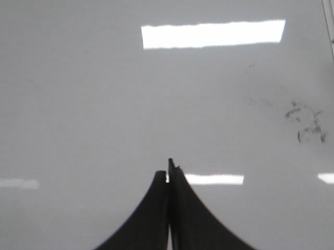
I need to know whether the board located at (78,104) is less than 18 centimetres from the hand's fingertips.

No

